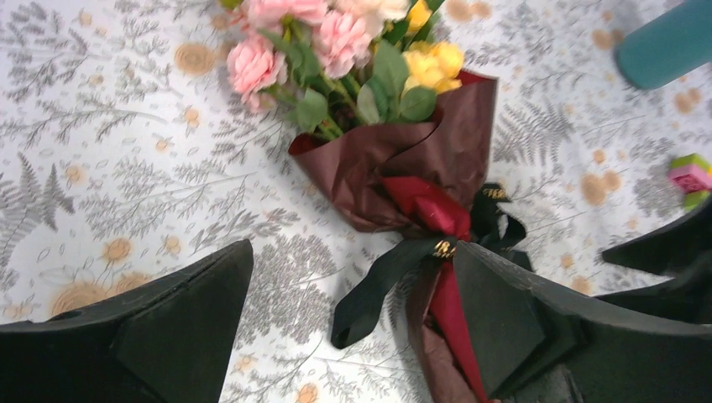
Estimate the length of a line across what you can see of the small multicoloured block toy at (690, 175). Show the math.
Actual size ≈ 5.3 cm
Endpoints: (687, 156), (693, 191)
Size in pixels = sqrt((693 - 687)^2 + (191 - 156)^2) = 36 px
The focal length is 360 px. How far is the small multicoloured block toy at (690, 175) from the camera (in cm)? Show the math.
Distance from the camera = focal length * actual size / size in pixels = 360 * 5.3 / 36 = 53.0 cm
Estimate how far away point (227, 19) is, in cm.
40.3
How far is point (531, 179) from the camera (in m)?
0.475
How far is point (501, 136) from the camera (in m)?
0.476
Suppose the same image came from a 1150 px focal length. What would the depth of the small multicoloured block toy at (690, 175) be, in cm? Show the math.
Distance from the camera = focal length * actual size / size in pixels = 1150 * 5.3 / 36 = 169.3 cm
